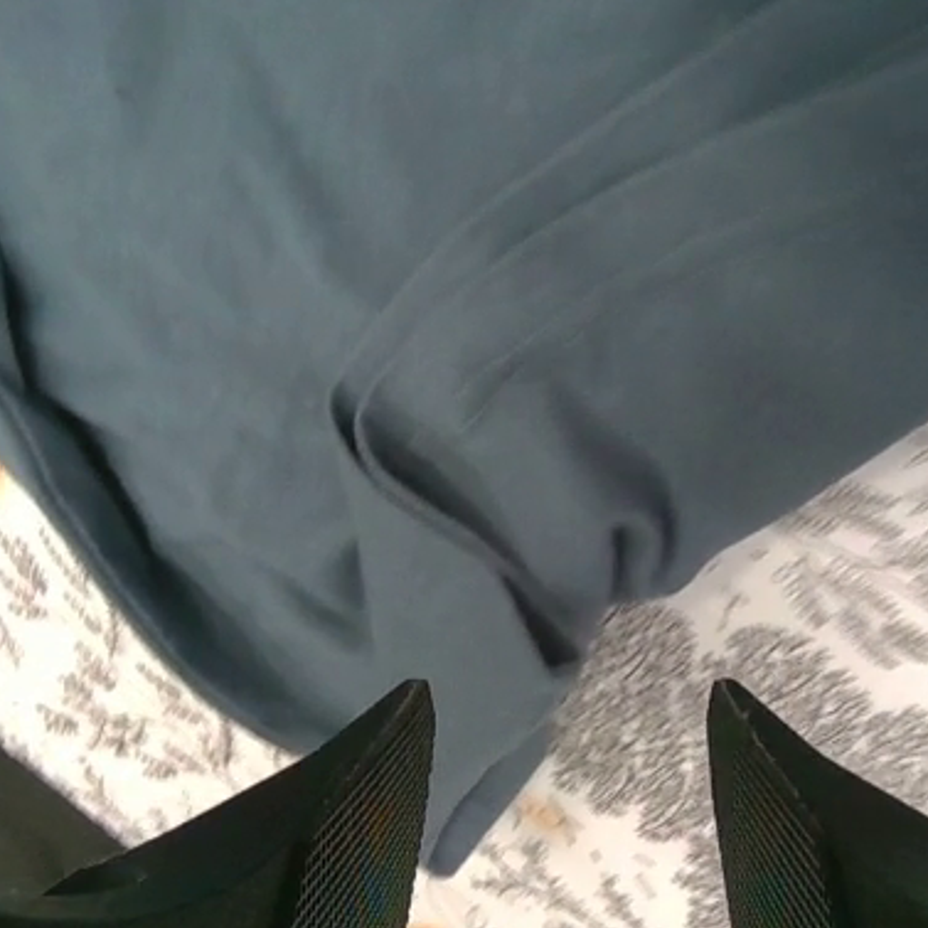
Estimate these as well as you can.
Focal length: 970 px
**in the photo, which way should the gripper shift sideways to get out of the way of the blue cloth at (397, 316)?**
right

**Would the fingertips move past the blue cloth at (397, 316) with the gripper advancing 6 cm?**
no

